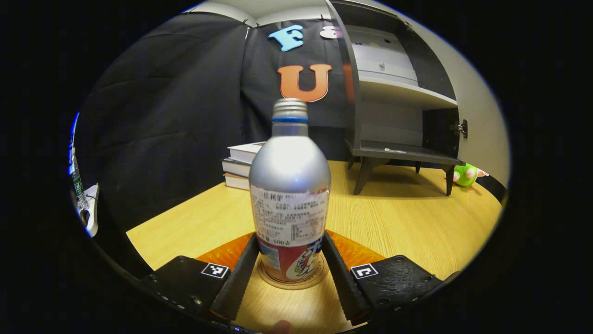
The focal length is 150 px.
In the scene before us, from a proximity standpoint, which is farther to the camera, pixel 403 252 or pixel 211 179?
pixel 211 179

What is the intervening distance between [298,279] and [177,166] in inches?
30.65

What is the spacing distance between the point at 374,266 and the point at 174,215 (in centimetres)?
37.3

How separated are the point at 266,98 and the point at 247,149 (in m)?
0.507

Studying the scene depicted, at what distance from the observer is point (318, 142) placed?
0.727 m

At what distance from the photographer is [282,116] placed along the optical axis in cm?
9.3

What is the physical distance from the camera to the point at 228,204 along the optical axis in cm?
31.3

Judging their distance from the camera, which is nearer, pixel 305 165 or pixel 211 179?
pixel 305 165

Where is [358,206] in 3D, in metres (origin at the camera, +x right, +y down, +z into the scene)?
(0.146, 0.100, 0.311)

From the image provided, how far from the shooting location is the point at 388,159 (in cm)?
31.9

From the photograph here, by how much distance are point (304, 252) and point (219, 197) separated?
31.7 centimetres

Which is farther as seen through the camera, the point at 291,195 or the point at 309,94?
the point at 309,94

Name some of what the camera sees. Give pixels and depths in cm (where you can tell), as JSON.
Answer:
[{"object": "bottle", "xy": [289, 195], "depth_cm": 8.3}, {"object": "round coaster", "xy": [267, 281]}, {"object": "green toy", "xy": [464, 175]}, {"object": "wooden table", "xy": [407, 222], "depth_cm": 21.9}]

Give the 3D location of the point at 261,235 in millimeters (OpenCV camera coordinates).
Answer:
(-26, 58, 100)

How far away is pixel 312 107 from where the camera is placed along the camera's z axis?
689 millimetres

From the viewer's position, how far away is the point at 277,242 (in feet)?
0.302

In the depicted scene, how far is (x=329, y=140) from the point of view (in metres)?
0.709

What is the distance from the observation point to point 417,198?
1.000 feet
